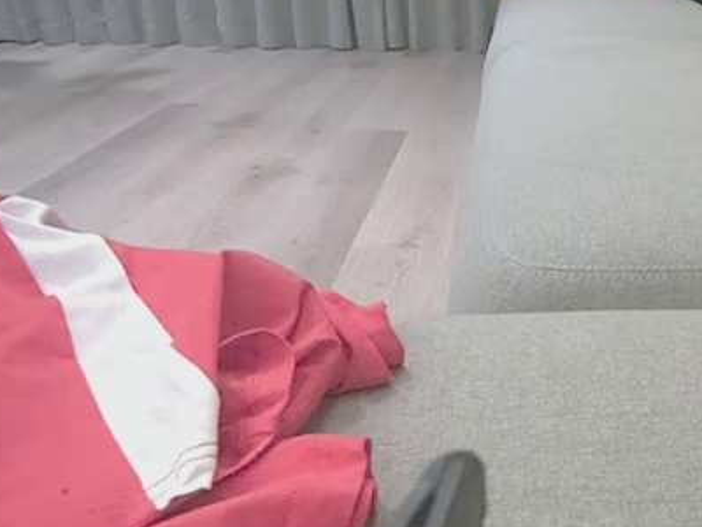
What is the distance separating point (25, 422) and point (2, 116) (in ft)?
8.901

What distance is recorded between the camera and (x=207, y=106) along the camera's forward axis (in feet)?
9.485

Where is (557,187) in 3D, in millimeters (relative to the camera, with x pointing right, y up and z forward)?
(175, 70, 754)

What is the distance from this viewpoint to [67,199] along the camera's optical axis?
2.073 meters

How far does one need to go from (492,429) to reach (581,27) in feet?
4.777

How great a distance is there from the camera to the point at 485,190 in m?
0.844

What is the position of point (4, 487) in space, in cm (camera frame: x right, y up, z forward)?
(-10.3, -7.0, 30.1)

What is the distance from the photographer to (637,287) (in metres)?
0.626

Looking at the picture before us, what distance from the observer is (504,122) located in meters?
1.054

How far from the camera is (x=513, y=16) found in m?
2.043

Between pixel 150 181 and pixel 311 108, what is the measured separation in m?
0.789

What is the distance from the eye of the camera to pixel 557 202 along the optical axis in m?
0.725

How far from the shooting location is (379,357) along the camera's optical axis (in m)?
0.402

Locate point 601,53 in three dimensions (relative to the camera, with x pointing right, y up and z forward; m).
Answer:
(0.371, 0.325, 1.319)

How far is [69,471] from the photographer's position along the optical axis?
1.013ft

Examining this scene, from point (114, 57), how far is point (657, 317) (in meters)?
3.586

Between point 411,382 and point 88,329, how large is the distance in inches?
5.16

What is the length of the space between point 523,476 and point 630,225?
1.302 feet
